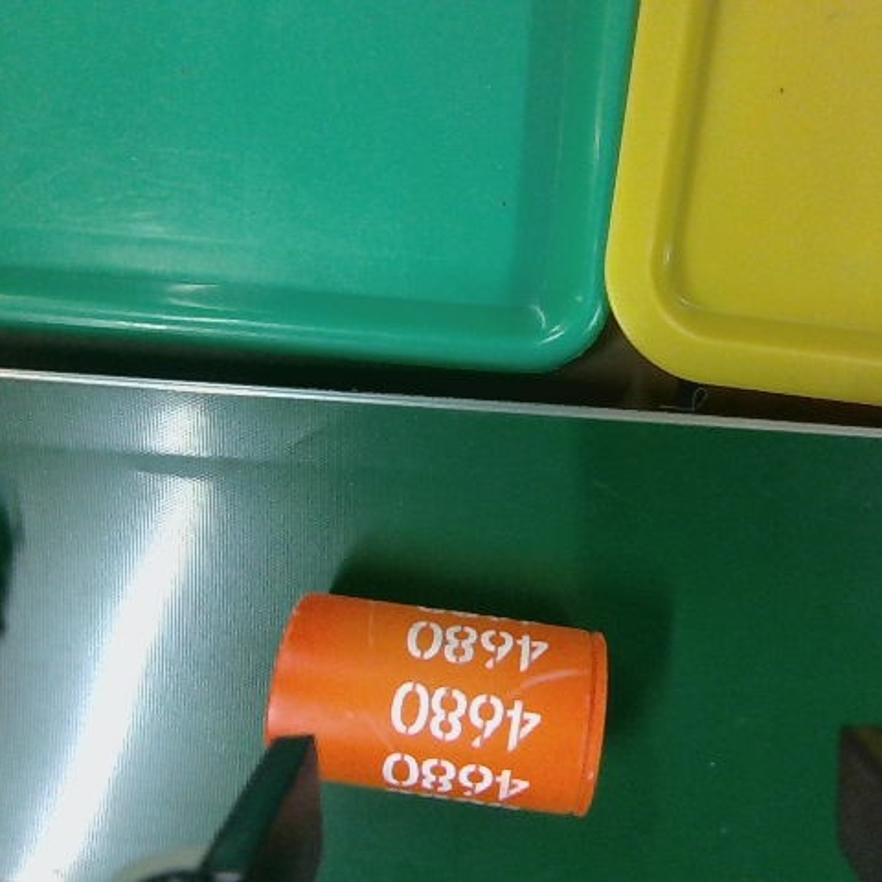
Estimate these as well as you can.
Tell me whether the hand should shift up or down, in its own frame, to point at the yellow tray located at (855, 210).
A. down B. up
B.
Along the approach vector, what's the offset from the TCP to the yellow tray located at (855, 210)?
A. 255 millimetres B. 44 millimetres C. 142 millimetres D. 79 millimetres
C.
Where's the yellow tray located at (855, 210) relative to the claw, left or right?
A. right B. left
A.
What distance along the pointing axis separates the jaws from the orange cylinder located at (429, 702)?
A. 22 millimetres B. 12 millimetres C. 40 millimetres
C.
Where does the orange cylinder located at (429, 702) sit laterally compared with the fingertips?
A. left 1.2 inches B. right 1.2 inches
A.
